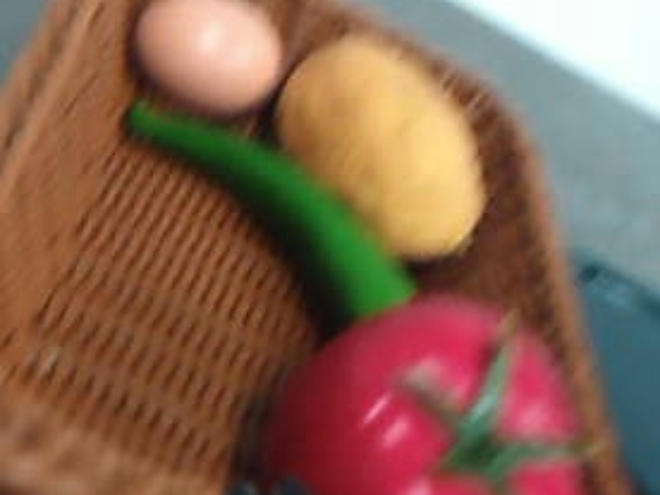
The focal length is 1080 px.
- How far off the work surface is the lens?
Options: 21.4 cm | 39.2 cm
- 21.4 cm
